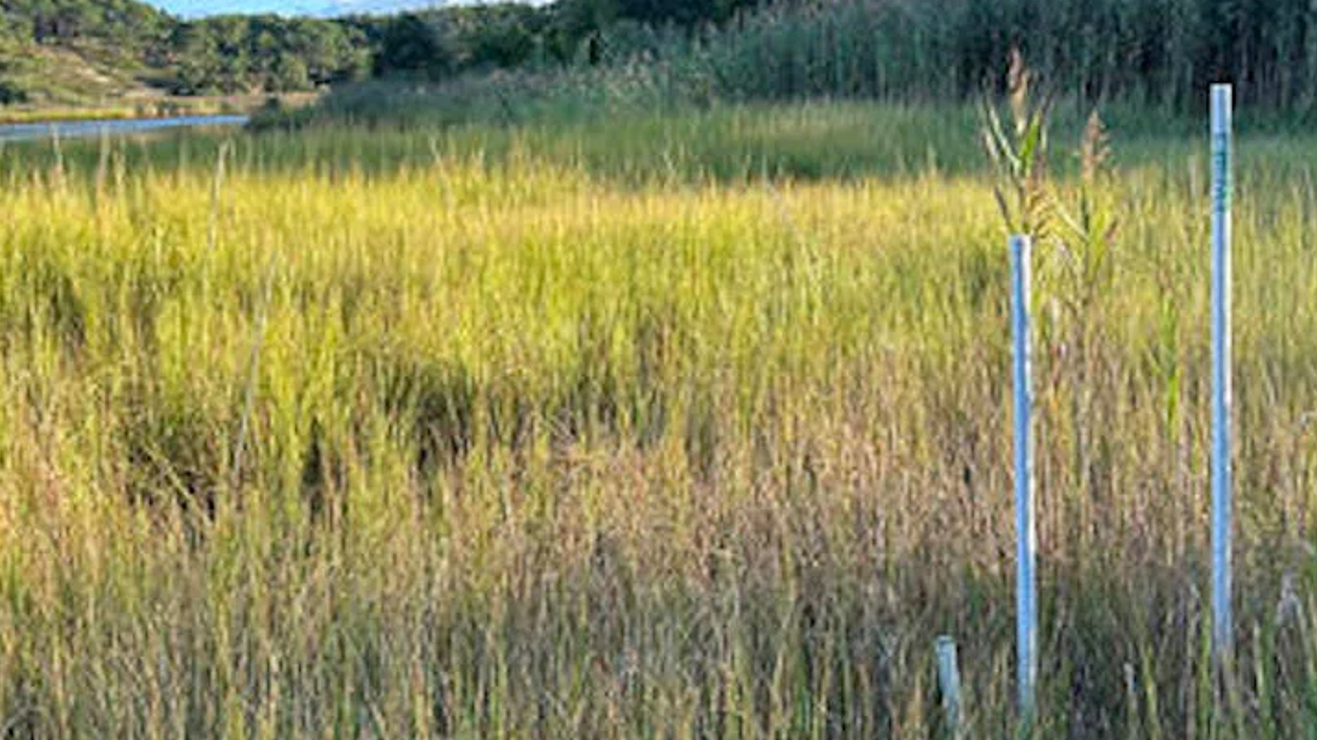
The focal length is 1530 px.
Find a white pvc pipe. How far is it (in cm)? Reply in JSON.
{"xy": [1222, 358], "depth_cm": 309.5}
